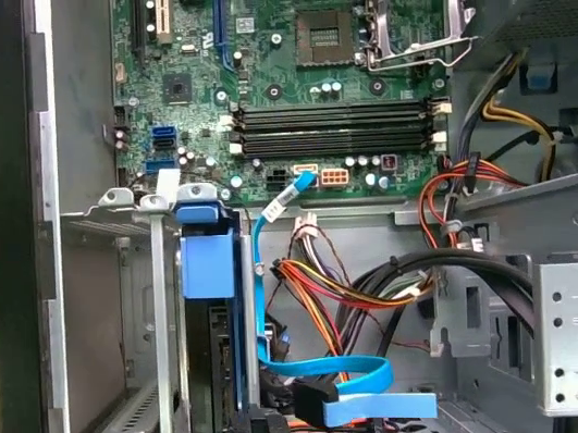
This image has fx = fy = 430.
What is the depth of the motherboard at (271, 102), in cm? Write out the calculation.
Real size ≈ 23.4 cm
Edge pixels: (114, 102), (441, 102)
Apparent size = 441 − 114 = 327 px
Depth = focal length × real size / apparent size = 430 × 23.4 / 327 = 30.8 cm
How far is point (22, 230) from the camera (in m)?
0.167
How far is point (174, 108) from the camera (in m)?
0.320
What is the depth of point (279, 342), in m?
0.313
